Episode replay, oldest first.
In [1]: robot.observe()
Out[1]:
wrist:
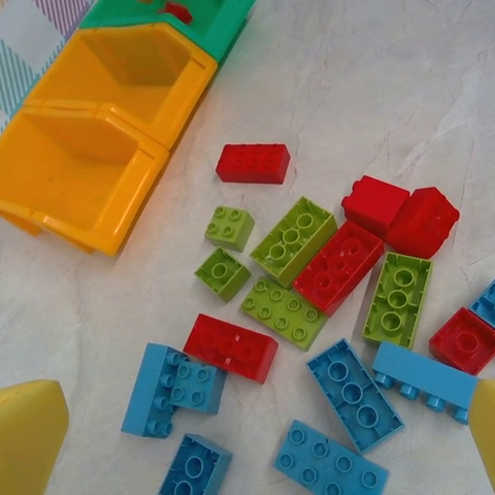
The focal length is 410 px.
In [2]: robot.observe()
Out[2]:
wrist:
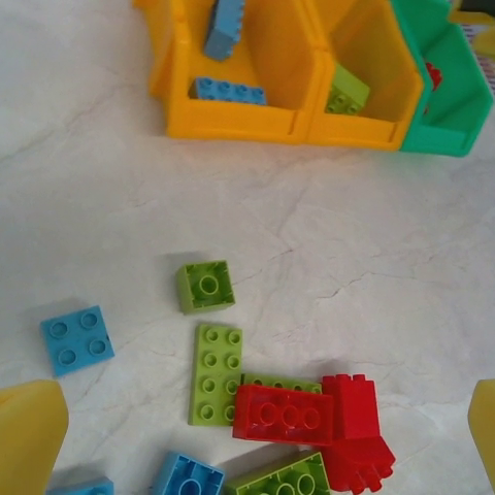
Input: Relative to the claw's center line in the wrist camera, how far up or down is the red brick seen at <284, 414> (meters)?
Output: down by 0.137
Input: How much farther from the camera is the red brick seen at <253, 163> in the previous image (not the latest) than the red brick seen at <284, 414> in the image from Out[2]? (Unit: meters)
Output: 0.110
